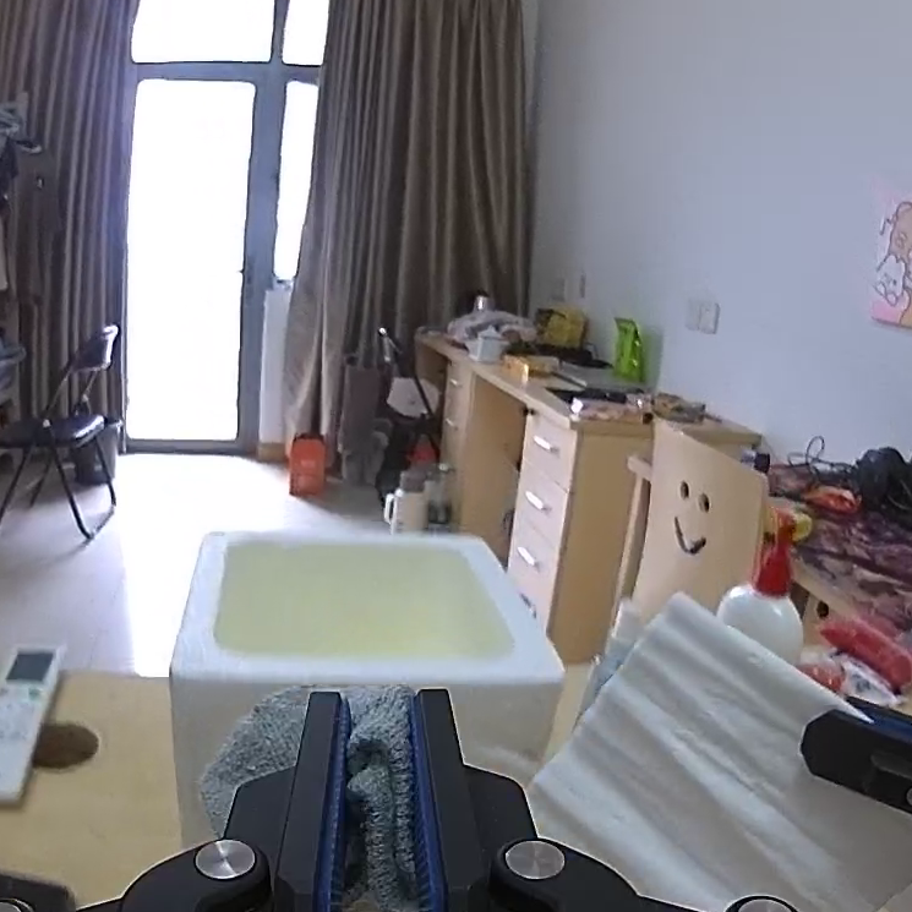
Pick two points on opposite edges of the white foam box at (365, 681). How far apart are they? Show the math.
Physical span ≈ 17.2 cm
Edge pixels: (172, 689), (562, 674)
Apparent span = √((562 - 172)² + (689 - 674)²) = 390 px
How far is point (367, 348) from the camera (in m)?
3.480
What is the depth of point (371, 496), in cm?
338.1
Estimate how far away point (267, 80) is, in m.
3.293
